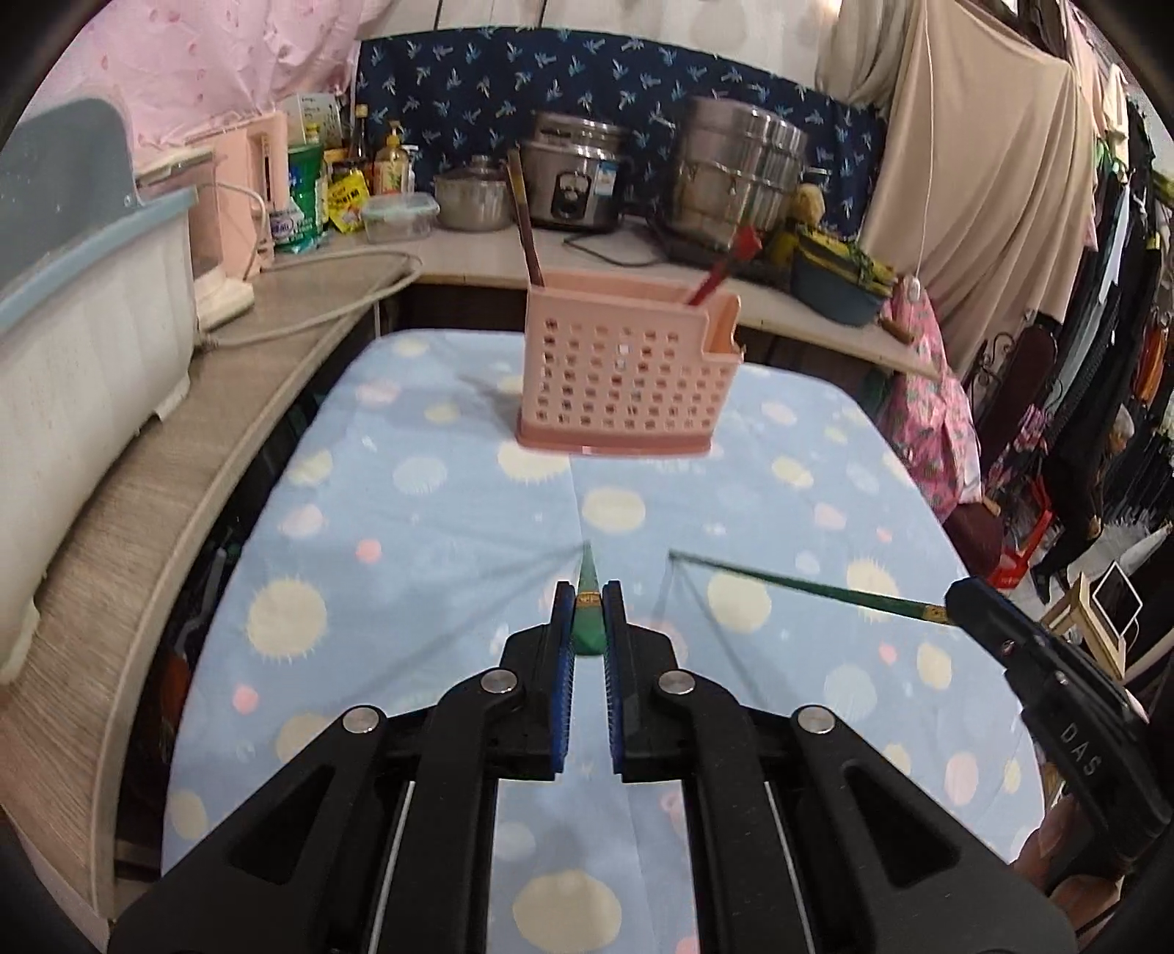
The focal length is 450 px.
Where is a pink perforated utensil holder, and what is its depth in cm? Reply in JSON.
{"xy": [629, 369], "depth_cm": 35.0}
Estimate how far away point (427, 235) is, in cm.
71.9
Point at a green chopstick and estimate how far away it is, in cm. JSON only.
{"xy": [772, 577], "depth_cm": 32.6}
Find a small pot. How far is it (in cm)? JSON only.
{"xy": [475, 194], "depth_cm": 72.1}
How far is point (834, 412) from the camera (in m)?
0.54
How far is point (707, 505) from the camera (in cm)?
37.5
